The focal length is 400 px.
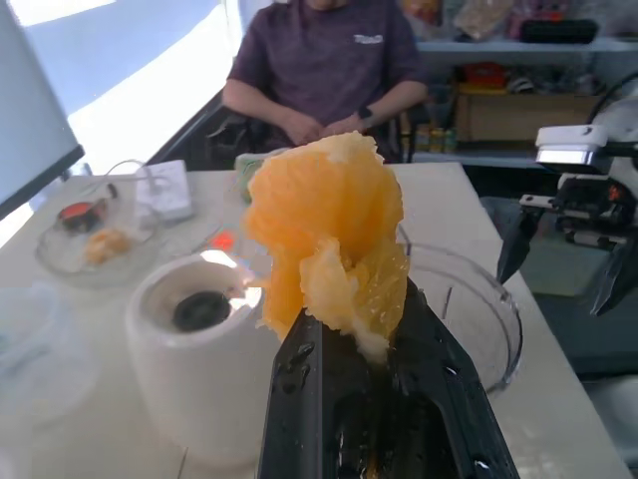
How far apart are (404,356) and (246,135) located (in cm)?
109.1

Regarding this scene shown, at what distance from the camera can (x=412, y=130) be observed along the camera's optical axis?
110.8 cm

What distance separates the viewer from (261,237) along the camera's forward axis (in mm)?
81

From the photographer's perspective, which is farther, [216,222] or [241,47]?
[241,47]

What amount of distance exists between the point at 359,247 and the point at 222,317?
24.3cm

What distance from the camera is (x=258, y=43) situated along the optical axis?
107.8 centimetres

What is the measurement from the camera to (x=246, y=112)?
1033 mm

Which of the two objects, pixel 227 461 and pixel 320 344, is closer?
pixel 320 344

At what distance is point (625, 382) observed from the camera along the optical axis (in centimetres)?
44.0

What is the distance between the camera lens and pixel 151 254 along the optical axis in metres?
0.58

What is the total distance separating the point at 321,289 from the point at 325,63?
1.09 m

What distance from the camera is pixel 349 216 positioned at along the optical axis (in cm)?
7.2

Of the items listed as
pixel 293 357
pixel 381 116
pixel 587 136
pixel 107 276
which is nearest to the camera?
pixel 293 357

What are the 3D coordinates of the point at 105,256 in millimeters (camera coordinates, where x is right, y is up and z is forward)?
(-307, -24, 569)

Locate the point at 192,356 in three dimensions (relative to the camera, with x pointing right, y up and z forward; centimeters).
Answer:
(-8.6, -8.2, 27.3)

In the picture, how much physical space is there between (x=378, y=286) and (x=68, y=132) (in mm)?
1182

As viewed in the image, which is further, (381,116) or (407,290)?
(381,116)

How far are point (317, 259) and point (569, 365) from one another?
16.52 inches

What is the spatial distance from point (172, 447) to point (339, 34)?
101.7 cm

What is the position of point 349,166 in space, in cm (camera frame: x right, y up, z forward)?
(0.6, 1.3, 7.1)

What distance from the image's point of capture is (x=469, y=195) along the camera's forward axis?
26.33 inches

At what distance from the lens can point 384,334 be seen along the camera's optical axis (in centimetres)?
6.6

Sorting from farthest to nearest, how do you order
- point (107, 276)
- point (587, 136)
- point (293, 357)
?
point (107, 276), point (587, 136), point (293, 357)
